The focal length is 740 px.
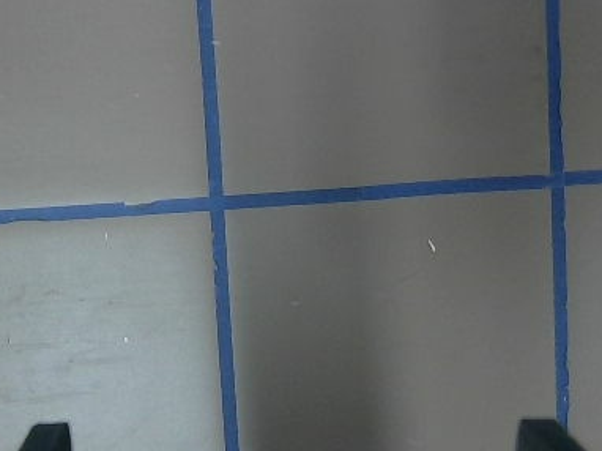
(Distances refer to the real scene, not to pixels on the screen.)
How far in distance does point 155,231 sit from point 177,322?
0.215 feet

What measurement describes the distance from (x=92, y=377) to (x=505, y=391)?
293 mm

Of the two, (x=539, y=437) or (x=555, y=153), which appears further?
(x=555, y=153)

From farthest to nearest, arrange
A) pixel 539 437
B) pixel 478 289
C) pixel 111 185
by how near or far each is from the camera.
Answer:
pixel 478 289
pixel 111 185
pixel 539 437

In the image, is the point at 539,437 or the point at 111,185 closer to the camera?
the point at 539,437

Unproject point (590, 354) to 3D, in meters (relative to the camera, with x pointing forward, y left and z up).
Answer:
(0.543, -0.206, -0.092)

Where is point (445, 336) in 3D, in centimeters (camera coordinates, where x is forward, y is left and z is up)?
(52.9, -10.2, -7.9)

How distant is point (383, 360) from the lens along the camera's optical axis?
525 mm

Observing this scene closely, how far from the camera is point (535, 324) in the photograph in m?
0.537

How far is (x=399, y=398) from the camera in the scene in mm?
527

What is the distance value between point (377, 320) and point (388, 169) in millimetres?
106

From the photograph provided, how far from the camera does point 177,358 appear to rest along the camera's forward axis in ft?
1.664

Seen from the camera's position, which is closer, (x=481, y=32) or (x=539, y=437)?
(x=539, y=437)

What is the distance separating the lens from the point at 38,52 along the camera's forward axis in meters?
0.489

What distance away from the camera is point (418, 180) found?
1.717ft

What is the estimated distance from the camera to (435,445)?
53.1 centimetres

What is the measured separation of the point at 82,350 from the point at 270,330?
0.431 feet

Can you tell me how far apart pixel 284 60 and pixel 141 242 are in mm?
158

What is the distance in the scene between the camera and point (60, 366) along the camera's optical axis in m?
0.498

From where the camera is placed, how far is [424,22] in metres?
0.521

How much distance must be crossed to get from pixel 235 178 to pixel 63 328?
6.22 inches

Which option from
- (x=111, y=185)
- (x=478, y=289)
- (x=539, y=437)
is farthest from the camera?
(x=478, y=289)

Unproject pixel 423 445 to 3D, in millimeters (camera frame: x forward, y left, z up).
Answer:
(530, -87, -158)
